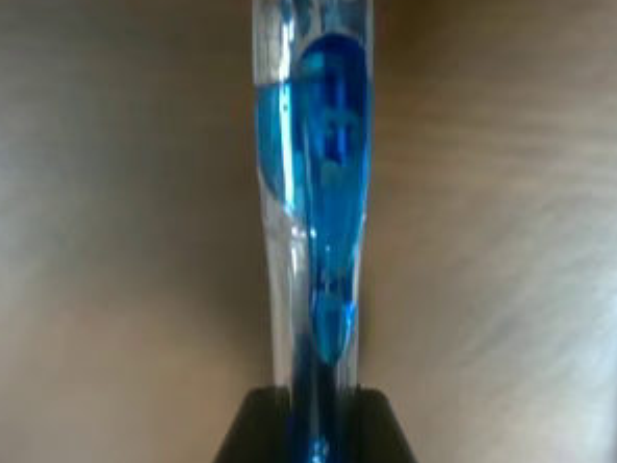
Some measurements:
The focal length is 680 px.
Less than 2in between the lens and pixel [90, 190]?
nope
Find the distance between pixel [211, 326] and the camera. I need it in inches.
4.3in
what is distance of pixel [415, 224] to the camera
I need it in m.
0.091m
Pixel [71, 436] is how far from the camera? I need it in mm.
134mm
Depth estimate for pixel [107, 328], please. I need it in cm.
11.5cm
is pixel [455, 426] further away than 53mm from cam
yep
